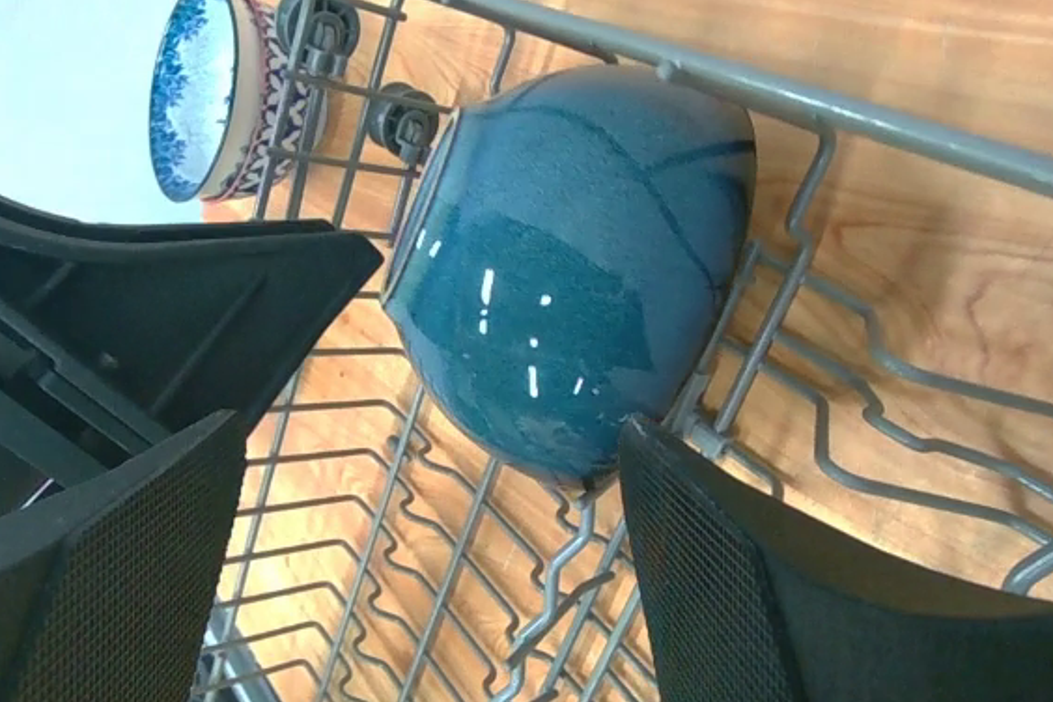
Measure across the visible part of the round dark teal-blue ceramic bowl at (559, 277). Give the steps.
Physical size ~ 8.1 cm
Edges: (412, 204), (713, 321)
Size in pixels = sqrt((713 - 412)**2 + (321 - 204)**2) = 323 px
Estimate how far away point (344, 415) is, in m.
0.44
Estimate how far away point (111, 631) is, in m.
0.09
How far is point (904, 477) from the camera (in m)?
0.21
